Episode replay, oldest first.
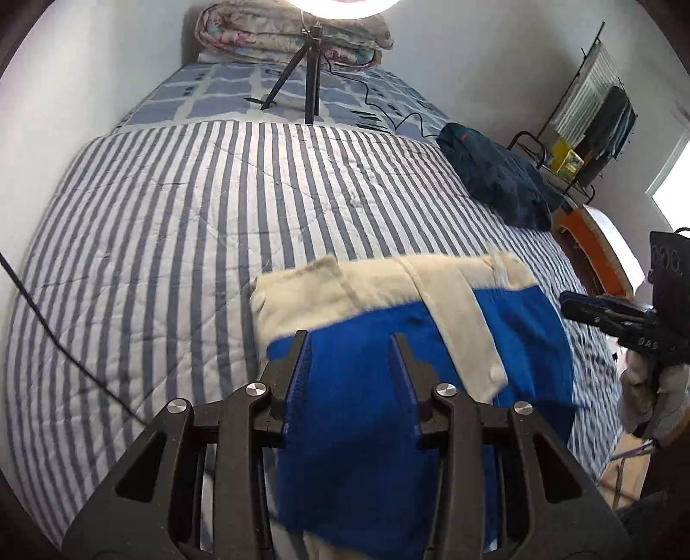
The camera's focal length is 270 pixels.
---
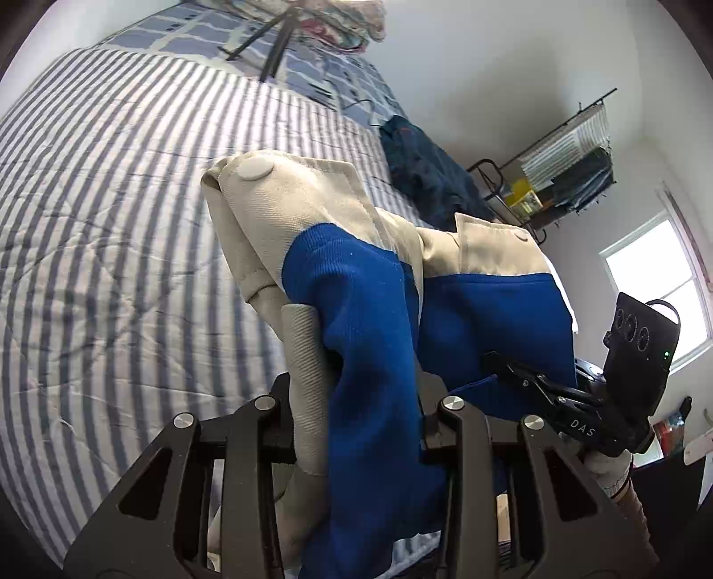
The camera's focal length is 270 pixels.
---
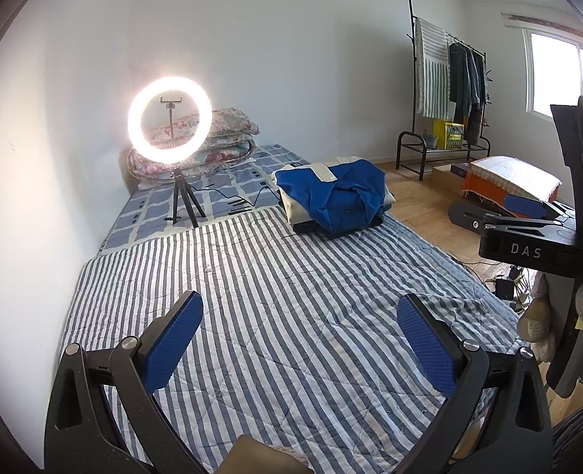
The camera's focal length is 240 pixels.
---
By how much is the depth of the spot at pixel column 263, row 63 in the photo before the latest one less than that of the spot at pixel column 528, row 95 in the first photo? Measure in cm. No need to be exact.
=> 94
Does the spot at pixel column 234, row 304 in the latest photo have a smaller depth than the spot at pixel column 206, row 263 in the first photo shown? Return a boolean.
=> false
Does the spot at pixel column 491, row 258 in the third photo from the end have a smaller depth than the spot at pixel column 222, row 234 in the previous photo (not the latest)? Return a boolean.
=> false
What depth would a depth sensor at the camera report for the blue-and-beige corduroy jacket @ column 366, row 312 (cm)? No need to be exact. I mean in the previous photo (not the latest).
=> 8
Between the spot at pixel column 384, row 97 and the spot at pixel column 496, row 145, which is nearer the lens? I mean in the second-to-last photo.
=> spot at pixel column 384, row 97
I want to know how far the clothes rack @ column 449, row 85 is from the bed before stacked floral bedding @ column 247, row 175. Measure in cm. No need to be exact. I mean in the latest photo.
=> 217
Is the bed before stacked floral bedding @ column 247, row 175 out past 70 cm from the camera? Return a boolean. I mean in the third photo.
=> true
